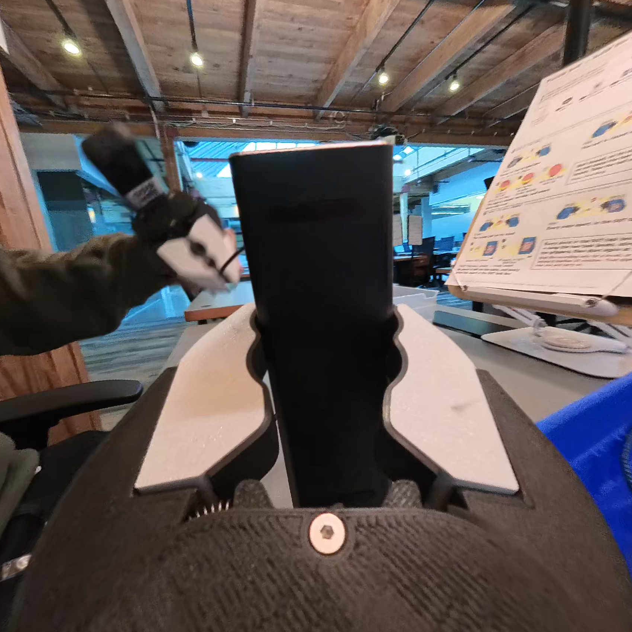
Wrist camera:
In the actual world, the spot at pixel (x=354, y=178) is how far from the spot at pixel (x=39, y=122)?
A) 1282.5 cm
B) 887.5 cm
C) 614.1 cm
C
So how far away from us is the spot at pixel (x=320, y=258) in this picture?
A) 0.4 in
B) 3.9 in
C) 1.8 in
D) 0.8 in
B
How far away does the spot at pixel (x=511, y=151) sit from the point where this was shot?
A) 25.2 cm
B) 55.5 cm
B
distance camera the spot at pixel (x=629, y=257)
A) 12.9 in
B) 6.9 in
A
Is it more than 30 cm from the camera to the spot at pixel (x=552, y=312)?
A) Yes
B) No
A
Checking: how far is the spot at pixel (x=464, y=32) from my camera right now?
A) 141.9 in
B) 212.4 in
A
